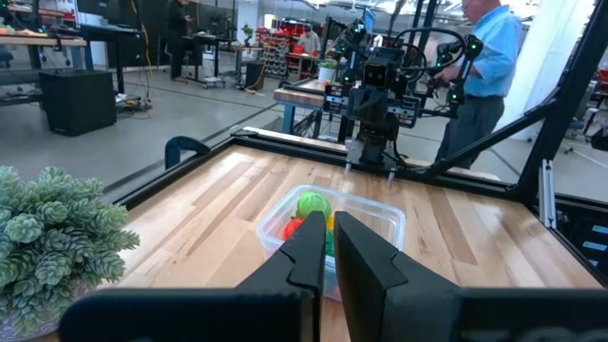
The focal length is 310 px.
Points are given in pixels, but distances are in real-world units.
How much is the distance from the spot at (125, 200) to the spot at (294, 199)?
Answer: 10.3 in
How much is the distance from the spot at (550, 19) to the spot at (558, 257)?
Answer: 162.2 in
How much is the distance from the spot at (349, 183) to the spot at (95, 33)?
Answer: 155.8 in
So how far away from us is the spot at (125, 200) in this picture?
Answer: 18.5 in
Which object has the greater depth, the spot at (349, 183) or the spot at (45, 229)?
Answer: the spot at (349, 183)
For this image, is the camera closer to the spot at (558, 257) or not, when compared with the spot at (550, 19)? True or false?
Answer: true
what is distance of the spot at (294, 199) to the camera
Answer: 17.9 in
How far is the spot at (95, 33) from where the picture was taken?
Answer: 133.1 in
